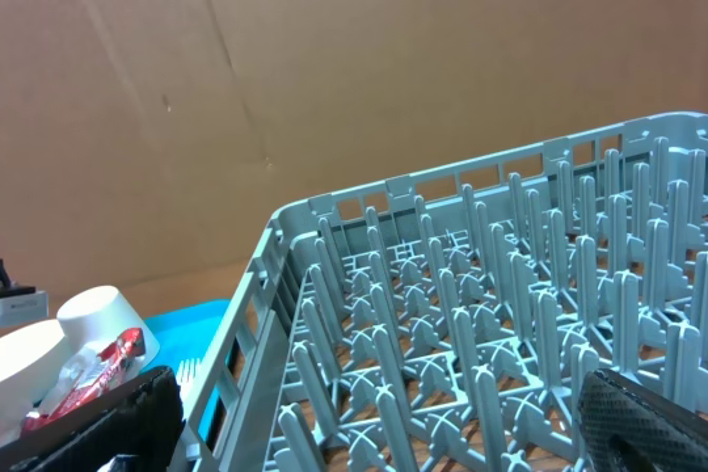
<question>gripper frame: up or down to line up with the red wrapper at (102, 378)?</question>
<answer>down</answer>
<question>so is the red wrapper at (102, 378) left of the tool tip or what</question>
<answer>Yes</answer>
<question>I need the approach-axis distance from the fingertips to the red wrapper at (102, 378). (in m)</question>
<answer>0.218</answer>
